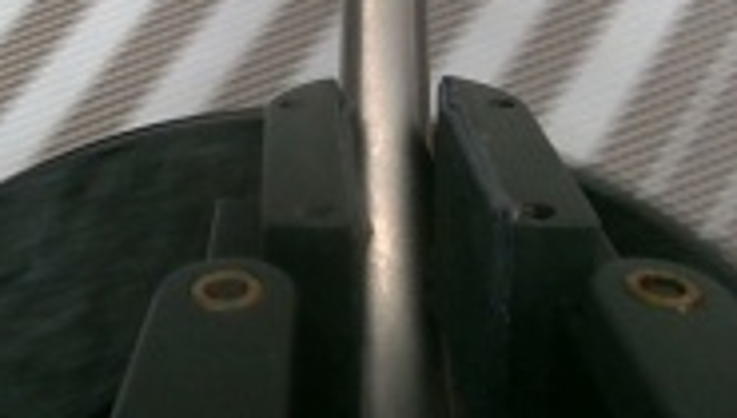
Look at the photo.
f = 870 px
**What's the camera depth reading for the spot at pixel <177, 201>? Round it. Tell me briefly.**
About 15 centimetres.

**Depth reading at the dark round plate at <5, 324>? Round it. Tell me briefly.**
Around 14 centimetres.

